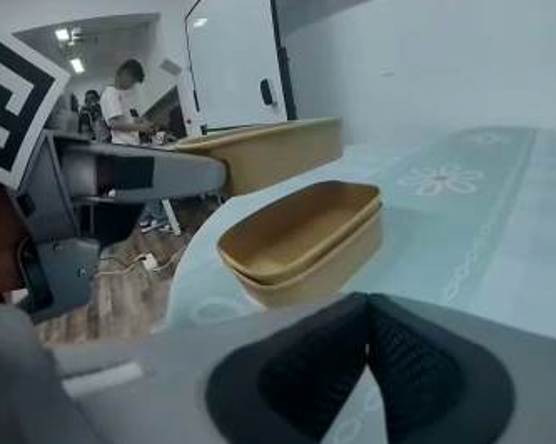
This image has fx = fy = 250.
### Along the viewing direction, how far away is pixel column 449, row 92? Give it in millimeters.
Estimated at 692 millimeters.

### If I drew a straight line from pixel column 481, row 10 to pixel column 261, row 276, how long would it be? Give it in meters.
They're about 0.999 meters apart.

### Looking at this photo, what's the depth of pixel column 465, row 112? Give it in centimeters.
Depth: 67.9 centimeters.

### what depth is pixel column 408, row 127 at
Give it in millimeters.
That's 914 millimeters.

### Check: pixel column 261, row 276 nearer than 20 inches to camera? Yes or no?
yes

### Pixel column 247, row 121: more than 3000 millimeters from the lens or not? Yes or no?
no

